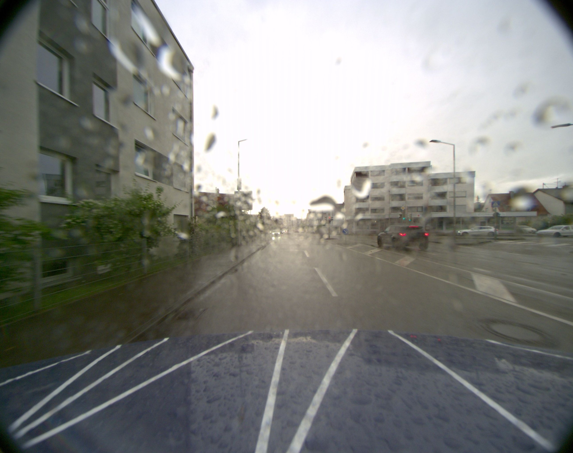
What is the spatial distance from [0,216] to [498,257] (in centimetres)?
1743

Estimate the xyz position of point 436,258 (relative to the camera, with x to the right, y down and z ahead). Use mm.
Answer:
(7319, 1450, 9883)

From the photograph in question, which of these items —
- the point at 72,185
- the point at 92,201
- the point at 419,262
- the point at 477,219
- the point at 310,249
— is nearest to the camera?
the point at 72,185

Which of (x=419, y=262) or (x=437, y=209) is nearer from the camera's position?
(x=419, y=262)

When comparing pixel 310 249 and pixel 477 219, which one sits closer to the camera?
pixel 310 249

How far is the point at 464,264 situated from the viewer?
27.2 ft

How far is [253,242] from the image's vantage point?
21820 mm

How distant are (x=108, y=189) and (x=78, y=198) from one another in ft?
4.56

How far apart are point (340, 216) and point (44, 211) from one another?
2859 inches

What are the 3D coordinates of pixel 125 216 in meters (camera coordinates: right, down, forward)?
(-4.38, -0.33, 5.42)

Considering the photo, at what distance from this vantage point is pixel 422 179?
42116 millimetres

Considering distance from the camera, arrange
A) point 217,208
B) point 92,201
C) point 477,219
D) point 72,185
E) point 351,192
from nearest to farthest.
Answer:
point 72,185 < point 92,201 < point 217,208 < point 477,219 < point 351,192

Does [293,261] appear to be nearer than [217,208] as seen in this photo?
Yes

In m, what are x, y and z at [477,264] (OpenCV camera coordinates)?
(7.97, 1.50, 8.45)

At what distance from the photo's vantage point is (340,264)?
883 cm

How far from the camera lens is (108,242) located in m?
5.25

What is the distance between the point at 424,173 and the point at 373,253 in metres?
40.3

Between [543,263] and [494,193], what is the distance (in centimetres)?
6513

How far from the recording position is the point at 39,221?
196 inches

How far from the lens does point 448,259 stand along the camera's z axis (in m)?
9.53

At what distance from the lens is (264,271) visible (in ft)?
25.3

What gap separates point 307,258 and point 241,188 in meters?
8.21

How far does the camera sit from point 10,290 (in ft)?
11.2
